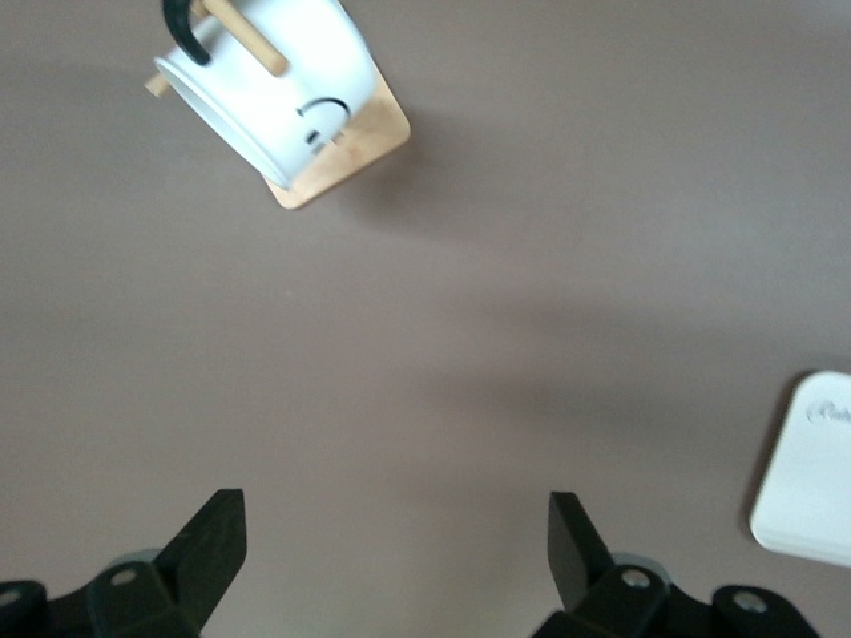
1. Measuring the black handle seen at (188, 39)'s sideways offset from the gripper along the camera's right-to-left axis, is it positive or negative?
positive
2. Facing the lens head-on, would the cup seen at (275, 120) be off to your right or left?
right
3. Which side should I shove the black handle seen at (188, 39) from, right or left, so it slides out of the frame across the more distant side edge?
left
